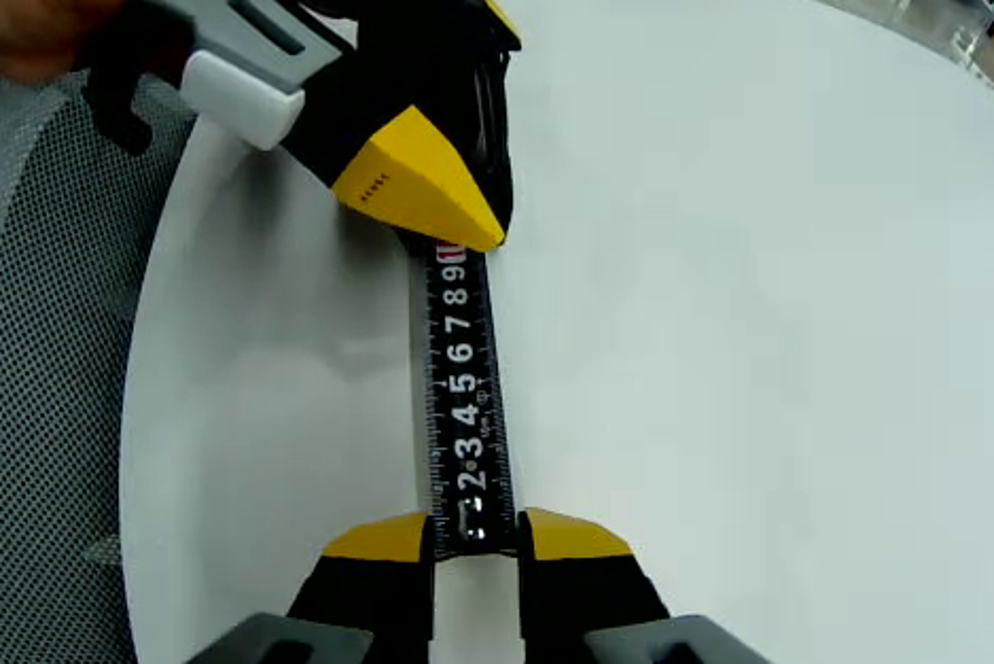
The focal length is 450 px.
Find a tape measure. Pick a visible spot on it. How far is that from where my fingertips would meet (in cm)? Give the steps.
Where the fingertips would meet: at (495, 506), depth ≈ 12.5 cm
Tape measure: at (467, 433), depth ≈ 12.7 cm
Ahead = object depth − fingertip depth = 12.7 − 12.5 = 0.2 cm
Right of the fingertips ≈ -0.8 cm
Down from the fingertips ≈ -2.3 cm
Straight-line distance = √(ahead² + right² + down²) = √(0.2² + (-0.8)² + (-2.3)²) = 2.4 cm
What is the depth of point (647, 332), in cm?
15.7
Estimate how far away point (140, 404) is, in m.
0.151
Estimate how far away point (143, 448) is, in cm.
14.3
